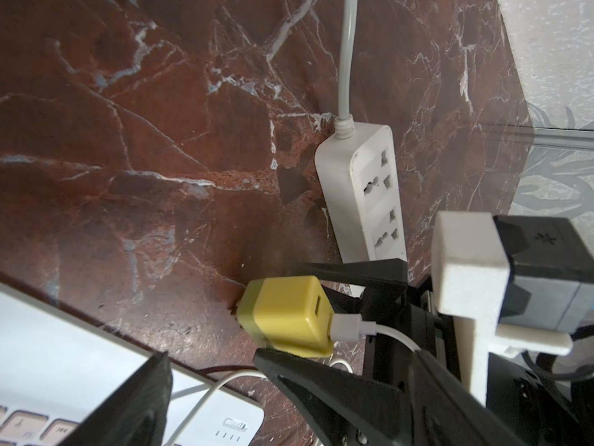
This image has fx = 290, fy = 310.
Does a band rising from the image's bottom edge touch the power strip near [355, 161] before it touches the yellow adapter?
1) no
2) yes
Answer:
1) no
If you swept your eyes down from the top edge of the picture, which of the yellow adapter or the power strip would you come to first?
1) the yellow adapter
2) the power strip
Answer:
2) the power strip
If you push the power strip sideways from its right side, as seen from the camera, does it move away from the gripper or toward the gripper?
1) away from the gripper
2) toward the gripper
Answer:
2) toward the gripper
